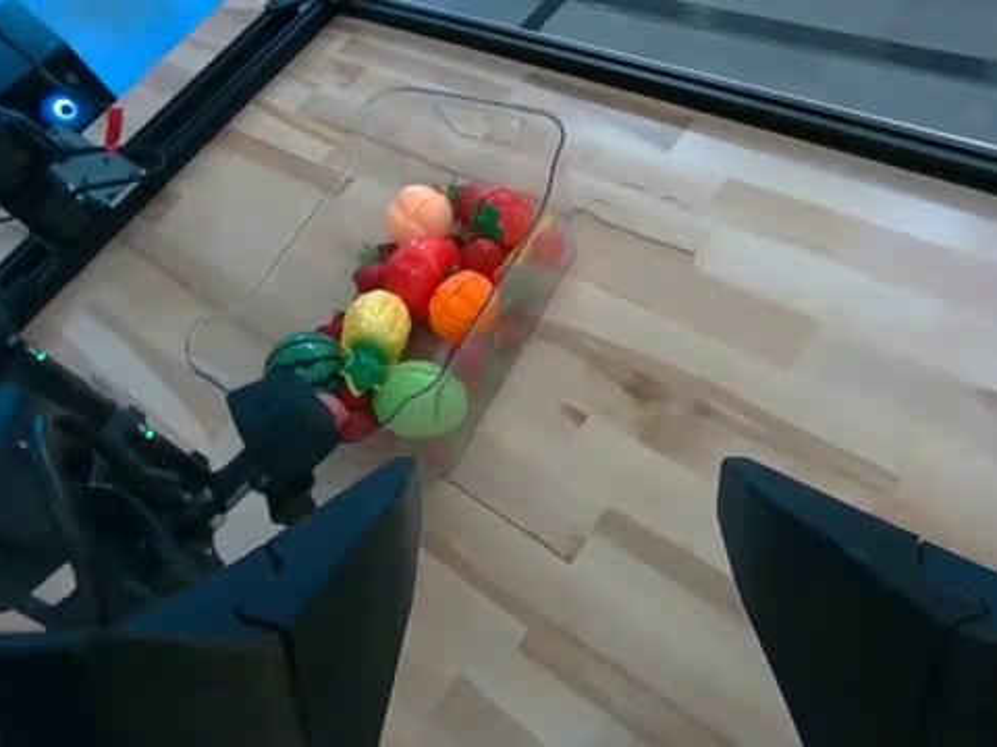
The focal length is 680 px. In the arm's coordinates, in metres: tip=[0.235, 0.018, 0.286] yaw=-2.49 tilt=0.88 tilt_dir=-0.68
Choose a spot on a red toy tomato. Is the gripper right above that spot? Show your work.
Red toy tomato: at (507, 214)
Where the gripper would land: (701, 658)
Offset right in the picture ≈ -0.102 m
Offset up in the picture ≈ 0.303 m
Picture right, in the arm's axes = (cos(yaw), sin(yaw)) = (cos(-2.49), sin(-2.49)) = (-0.795, -0.606)
Picture up, in the arm's axes = (-sin(yaw), cos(yaw)) = (0.606, -0.795)
Move = offset right × picture right + offset up × picture up = -0.102 × (-0.795, -0.606) + 0.303 × (0.606, -0.795) = (0.265, -0.179) m
Goal = tip + move = (0.235, 0.018) + (0.265, -0.179) = (0.500, -0.161) m
Length of the move = √(0.265² + (-0.179)²) = 0.320 m
Lined up (within 0.02 m)? 0.320 ≥ 0.02, so no
